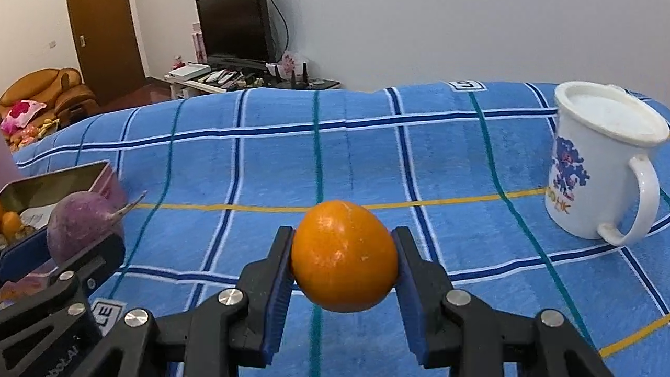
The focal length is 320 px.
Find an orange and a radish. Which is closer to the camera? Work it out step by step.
Orange: pixel (344, 259), depth ≈ 9.3 cm
Radish: pixel (82, 218), depth ≈ 12.3 cm
Compare the depths: 9.3 < 12.3
Closer to the camera: orange
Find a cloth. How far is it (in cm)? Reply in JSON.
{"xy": [234, 167], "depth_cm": 29.4}
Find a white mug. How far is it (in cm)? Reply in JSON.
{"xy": [609, 136], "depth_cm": 14.5}
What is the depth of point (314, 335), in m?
0.16
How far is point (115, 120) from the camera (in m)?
0.33
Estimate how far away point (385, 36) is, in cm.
132.2
